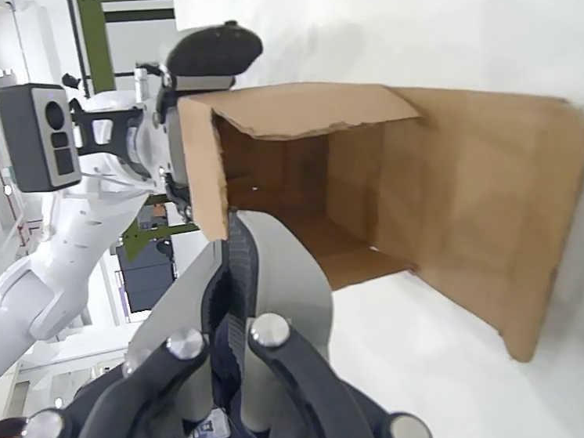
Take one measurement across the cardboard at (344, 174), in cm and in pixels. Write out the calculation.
Physical span ≈ 15.3 cm
Edges: (182, 129), (566, 237)
Span in pixels = √((566 - 182)² + (237 - 129)²) = 399 px
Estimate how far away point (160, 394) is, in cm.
7.6
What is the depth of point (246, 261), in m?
0.11
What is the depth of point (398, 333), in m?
0.19
